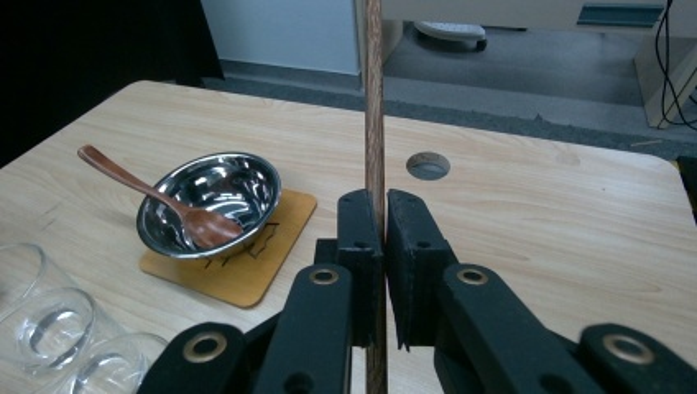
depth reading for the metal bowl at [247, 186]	37.7 cm
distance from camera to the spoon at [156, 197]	34.1 cm
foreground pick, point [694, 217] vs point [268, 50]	point [694, 217]
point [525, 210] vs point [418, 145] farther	point [418, 145]
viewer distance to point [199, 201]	37.7 cm
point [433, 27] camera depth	181.5 cm
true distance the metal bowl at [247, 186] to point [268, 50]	156.4 cm
